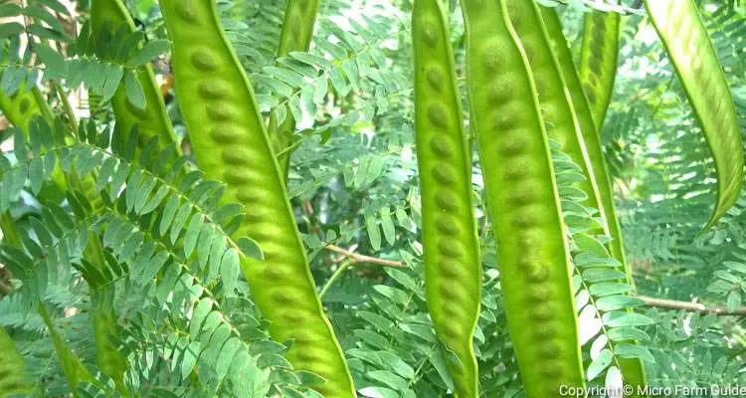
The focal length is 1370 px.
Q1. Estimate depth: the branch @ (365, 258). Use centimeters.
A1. 50.0 centimeters

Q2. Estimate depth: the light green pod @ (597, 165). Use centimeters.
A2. 47.5 centimeters

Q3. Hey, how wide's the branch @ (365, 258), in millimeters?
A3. 3 millimeters

